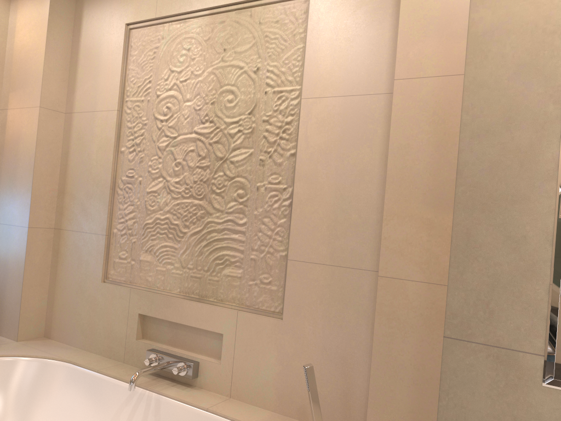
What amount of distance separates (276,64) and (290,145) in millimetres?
353

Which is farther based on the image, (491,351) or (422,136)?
(422,136)

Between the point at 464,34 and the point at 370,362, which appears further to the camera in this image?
the point at 370,362

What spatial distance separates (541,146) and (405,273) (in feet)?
2.94

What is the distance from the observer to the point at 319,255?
72.6 inches

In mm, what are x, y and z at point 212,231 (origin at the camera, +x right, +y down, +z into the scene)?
(-300, 91, 2151)

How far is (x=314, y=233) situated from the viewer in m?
1.86

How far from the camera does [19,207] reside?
261cm

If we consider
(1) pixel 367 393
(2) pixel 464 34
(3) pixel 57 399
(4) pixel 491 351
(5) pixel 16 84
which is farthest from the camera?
(5) pixel 16 84

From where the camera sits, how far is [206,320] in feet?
6.90

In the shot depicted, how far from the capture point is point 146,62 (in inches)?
95.7

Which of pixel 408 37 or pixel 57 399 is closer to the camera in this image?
pixel 408 37

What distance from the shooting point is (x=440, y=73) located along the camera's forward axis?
1.51 meters

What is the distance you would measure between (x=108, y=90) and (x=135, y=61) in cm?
21

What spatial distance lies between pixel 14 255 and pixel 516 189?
261 centimetres

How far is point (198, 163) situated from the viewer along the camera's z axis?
2.22 metres

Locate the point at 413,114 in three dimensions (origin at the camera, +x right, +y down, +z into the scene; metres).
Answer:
(0.42, -0.31, 1.54)

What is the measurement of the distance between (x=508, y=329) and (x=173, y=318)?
1.75 meters

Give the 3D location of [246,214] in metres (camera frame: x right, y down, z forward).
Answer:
(-0.14, 0.02, 2.06)

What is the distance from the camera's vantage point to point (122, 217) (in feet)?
8.04

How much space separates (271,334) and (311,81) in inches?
39.8

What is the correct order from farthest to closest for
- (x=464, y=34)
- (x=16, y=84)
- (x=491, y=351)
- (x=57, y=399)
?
(x=16, y=84), (x=57, y=399), (x=464, y=34), (x=491, y=351)

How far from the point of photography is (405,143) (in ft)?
5.09
